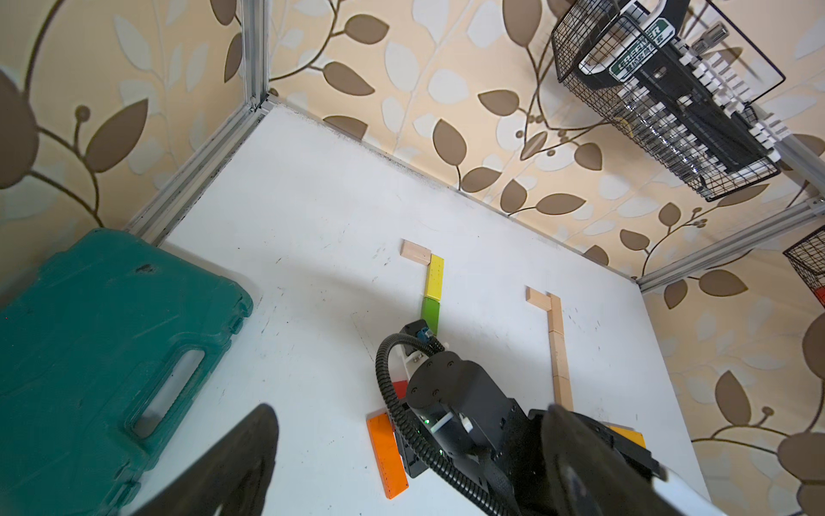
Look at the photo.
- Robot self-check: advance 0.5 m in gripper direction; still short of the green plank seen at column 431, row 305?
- Nope.
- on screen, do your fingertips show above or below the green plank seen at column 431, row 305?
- In the photo, the fingertips are below the green plank seen at column 431, row 305.
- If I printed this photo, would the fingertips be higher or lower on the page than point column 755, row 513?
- The fingertips are higher in the photo.
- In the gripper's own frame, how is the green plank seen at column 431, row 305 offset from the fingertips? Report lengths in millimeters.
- In the end effector's own frame, reaching the green plank seen at column 431, row 305 takes a move of 37 mm to the right, 220 mm down and 366 mm forward.
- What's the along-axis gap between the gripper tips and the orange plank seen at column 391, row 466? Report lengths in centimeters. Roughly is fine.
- 16 cm ahead.
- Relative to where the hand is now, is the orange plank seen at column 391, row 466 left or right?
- My answer: left.
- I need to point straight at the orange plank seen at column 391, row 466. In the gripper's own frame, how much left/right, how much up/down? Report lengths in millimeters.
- Move the gripper 26 mm to the left and 313 mm down.
